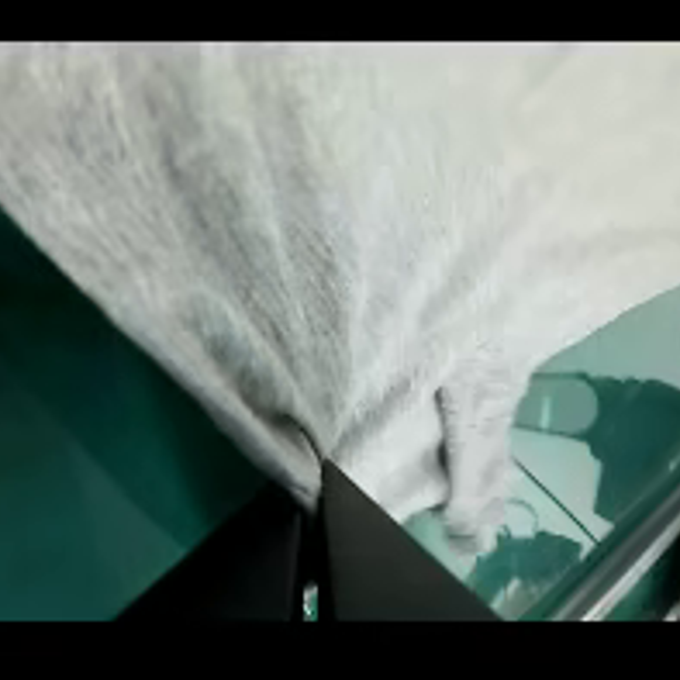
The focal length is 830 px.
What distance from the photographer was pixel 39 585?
8.76 inches

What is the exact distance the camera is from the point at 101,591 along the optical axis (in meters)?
0.240

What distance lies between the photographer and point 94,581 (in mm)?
236

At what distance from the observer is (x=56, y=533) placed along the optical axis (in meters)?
0.220

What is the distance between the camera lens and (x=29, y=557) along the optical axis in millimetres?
217

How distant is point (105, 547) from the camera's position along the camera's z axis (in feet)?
0.768

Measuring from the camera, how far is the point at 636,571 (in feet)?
1.933

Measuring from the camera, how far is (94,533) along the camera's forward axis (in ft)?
0.753

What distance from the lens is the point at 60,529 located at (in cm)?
22.0

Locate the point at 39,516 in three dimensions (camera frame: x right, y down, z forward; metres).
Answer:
(-0.078, 0.046, 0.214)
